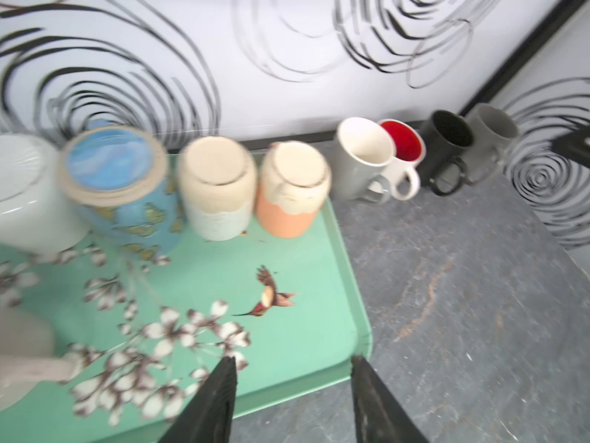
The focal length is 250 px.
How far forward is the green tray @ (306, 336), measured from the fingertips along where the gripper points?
14.6 cm
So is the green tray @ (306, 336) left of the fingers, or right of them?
right
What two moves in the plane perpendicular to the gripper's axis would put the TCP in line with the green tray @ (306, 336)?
1.5 cm to the right, 15.9 cm down
